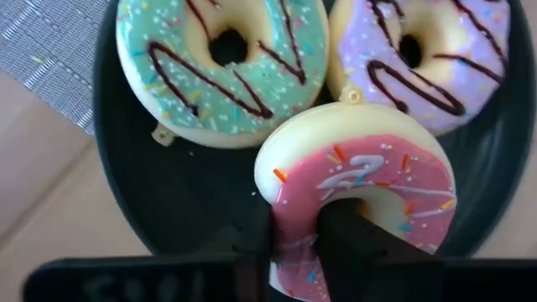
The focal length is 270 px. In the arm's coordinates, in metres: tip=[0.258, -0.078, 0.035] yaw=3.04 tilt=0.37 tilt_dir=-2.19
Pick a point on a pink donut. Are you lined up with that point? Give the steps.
Pink donut: pixel (361, 184)
Spot straight below the gripper: (278, 188)
Error right in the image ≈ 0.014 m
Error up in the image ≈ 0.010 m
Image right, in the arm's axes = (cos(yaw), sin(yaw)) = (cos(3.04), sin(3.04)) = (-0.995, 0.101)
Image up, in the arm's axes = (-sin(yaw), cos(yaw)) = (-0.101, -0.995)
Move = error right · image right + error up · image up = 0.014 · (-0.995, 0.101) + 0.010 · (-0.101, -0.995) = (-0.015, -0.009) m
Target = tip + move = (0.258, -0.078) + (-0.015, -0.009) = (0.243, -0.087) m
Length of the move = √((-0.015)² + (-0.009)²) = 0.017 m
Lined up (within 0.02 m)? 0.017 < 0.02, so yes
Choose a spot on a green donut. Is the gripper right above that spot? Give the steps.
Green donut: pixel (223, 68)
Spot straight below the gripper: (278, 188)
Error right in the image ≈ -0.028 m
Error up in the image ≈ 0.052 m
Image right, in the arm's axes = (cos(yaw), sin(yaw)) = (cos(3.04), sin(3.04)) = (-0.995, 0.101)
Image up, in the arm's axes = (-sin(yaw), cos(yaw)) = (-0.101, -0.995)
Move = error right · image right + error up · image up = -0.028 · (-0.995, 0.101) + 0.052 · (-0.101, -0.995) = (0.023, -0.055) m
Target = tip + move = (0.258, -0.078) + (0.023, -0.055) = (0.281, -0.133) m
Length of the move = √(0.023² + (-0.055)²) = 0.060 m
Lined up (within 0.02 m)? 0.060 ≥ 0.02, so no
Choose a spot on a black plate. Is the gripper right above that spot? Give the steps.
Black plate: pixel (133, 159)
Spot straight below the gripper: (278, 188)
Error right in the image ≈ -0.064 m
Error up in the image ≈ 0.018 m
Image right, in the arm's axes = (cos(yaw), sin(yaw)) = (cos(3.04), sin(3.04)) = (-0.995, 0.101)
Image up, in the arm's axes = (-sin(yaw), cos(yaw)) = (-0.101, -0.995)
Move = error right · image right + error up · image up = -0.064 · (-0.995, 0.101) + 0.018 · (-0.101, -0.995) = (0.062, -0.024) m
Target = tip + move = (0.258, -0.078) + (0.062, -0.024) = (0.320, -0.102) m
Length of the move = √(0.062² + (-0.024)²) = 0.066 m
Lined up (within 0.02 m)? 0.066 ≥ 0.02, so no
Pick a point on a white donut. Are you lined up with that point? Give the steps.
White donut: pixel (424, 54)
Spot straight below the gripper: (278, 188)
Error right in the image ≈ 0.063 m
Error up in the image ≈ 0.064 m
Image right, in the arm's axes = (cos(yaw), sin(yaw)) = (cos(3.04), sin(3.04)) = (-0.995, 0.101)
Image up, in the arm's axes = (-sin(yaw), cos(yaw)) = (-0.101, -0.995)
Move = error right · image right + error up · image up = 0.063 · (-0.995, 0.101) + 0.064 · (-0.101, -0.995) = (-0.069, -0.057) m
Target = tip + move = (0.258, -0.078) + (-0.069, -0.057) = (0.189, -0.135) m
Length of the move = √((-0.069)² + (-0.057)²) = 0.089 m
Lined up (within 0.02 m)? 0.089 ≥ 0.02, so no
